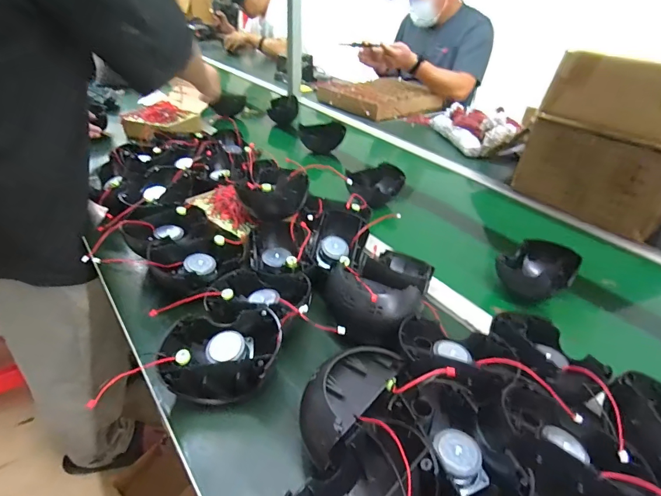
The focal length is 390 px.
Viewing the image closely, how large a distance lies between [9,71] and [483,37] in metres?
1.485

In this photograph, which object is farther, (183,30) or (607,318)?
(607,318)

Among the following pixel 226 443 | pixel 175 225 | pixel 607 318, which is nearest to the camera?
pixel 226 443

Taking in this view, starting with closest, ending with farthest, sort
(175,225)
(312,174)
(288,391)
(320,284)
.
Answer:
(288,391)
(320,284)
(175,225)
(312,174)

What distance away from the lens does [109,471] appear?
1.010 meters

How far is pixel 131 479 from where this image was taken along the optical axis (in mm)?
1002

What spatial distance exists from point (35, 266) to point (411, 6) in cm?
154.6

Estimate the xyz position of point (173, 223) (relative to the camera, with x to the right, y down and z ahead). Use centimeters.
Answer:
(-26.3, -4.1, 65.8)

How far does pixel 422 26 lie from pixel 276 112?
31.13 inches

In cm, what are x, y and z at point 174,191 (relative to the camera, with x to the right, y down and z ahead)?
(-28.9, -10.4, 72.5)

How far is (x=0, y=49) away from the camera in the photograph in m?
0.581

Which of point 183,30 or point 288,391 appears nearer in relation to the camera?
point 288,391

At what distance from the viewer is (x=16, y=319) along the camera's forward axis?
0.722 m

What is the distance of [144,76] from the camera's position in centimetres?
60.3

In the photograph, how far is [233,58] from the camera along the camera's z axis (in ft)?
7.446

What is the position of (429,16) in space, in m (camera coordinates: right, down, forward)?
(0.383, -0.899, 1.526)

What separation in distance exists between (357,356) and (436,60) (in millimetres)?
1502

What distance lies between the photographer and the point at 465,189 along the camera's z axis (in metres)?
1.216

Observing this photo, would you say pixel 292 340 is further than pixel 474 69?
No

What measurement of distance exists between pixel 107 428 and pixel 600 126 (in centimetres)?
133.3

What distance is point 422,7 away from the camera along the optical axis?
150.5cm

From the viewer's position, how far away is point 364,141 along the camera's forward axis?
158.5cm

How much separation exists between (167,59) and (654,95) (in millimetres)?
834
